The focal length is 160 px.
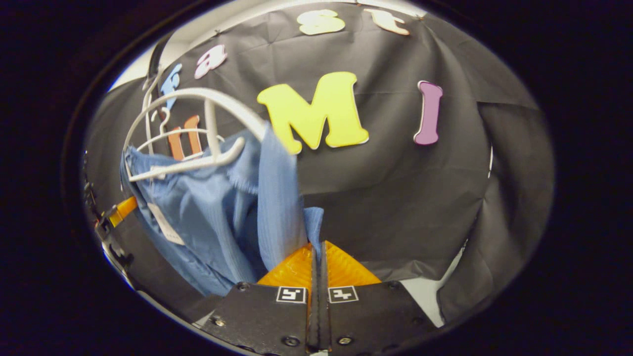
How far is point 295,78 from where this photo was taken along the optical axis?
0.451m

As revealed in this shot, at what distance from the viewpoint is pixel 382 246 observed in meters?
0.721

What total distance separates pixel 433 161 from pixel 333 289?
67.1 centimetres

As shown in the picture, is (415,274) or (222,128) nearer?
(222,128)

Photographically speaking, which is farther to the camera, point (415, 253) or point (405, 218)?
point (415, 253)

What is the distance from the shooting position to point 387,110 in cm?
45.6

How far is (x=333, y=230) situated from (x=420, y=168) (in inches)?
18.47

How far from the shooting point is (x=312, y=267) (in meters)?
0.097

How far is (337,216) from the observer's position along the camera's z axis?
0.625 m

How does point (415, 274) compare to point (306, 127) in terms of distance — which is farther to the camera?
point (415, 274)

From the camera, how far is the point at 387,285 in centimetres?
6.2

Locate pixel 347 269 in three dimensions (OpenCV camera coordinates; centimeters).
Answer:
(2.1, 6.8, 9.2)

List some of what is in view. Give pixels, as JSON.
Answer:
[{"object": "hanger", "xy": [198, 158]}, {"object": "garment", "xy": [222, 212]}]

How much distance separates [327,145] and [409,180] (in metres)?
0.362

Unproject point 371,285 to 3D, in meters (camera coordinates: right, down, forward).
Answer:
(0.029, 0.063, 0.064)

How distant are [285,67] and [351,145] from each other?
42.9cm

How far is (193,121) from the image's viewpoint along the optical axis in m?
0.521

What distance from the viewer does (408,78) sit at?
392 mm
